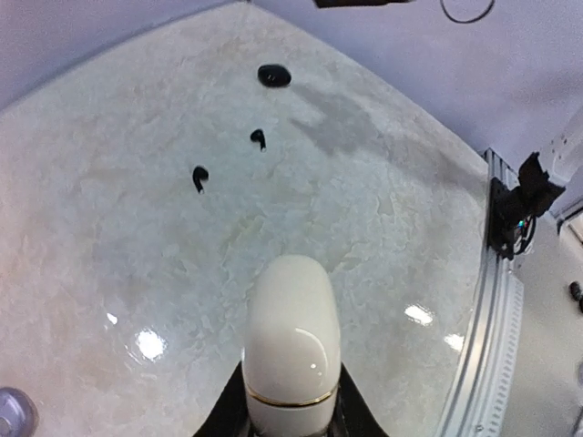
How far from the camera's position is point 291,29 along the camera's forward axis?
2.012ft

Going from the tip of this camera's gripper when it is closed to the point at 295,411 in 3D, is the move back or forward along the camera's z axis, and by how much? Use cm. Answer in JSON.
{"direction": "back", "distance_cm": 3.7}

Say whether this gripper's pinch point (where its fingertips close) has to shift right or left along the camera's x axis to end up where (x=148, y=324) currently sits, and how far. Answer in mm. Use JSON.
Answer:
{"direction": "left", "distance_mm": 130}

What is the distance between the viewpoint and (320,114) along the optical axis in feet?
1.568

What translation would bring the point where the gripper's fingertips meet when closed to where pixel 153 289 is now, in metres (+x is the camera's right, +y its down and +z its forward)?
(-0.130, 0.020, 0.180)

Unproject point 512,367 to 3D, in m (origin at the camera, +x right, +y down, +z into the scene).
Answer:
(0.343, 0.236, 0.351)

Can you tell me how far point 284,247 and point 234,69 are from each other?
31.7 centimetres

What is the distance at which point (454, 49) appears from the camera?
0.540 metres

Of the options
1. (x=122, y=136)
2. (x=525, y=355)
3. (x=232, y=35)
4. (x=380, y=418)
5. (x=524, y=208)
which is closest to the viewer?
(x=380, y=418)

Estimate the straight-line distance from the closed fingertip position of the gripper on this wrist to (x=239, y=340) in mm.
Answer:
200

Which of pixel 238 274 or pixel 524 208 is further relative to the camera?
pixel 524 208

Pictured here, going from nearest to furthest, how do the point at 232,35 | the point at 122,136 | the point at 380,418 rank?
1. the point at 380,418
2. the point at 122,136
3. the point at 232,35

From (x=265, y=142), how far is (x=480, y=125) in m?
0.544

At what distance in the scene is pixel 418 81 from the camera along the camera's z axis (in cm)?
63.6

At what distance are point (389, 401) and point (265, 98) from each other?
44.4cm

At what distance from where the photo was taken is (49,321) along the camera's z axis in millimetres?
220

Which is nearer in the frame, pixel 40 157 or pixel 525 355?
pixel 40 157

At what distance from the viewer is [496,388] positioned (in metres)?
0.326

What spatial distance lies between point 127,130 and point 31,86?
218 millimetres

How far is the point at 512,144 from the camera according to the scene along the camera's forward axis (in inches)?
23.80

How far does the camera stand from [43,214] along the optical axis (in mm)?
264

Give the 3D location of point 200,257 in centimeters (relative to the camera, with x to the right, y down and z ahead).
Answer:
(-8.9, 4.4, 30.5)

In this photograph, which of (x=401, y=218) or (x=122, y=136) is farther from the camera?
(x=401, y=218)

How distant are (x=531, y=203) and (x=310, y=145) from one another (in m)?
0.400

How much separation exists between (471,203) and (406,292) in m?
0.260

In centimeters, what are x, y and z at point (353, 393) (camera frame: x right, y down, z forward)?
(1.7, 4.8, 7.2)

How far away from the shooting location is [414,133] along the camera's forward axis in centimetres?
54.7
